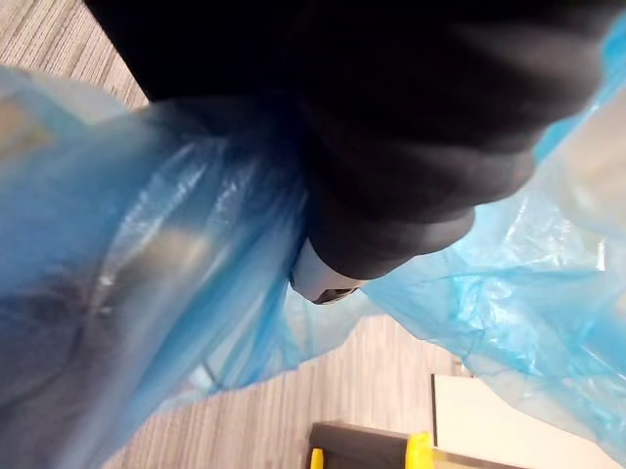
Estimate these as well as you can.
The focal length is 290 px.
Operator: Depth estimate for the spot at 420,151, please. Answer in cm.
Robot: 5.0 cm.
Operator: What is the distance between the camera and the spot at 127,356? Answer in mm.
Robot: 93 mm.
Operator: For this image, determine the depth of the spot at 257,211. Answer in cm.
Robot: 9.0 cm.
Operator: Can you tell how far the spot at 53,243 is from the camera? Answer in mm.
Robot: 90 mm.
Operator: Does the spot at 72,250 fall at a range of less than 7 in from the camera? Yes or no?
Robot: Yes.
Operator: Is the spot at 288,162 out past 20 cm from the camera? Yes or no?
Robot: No.
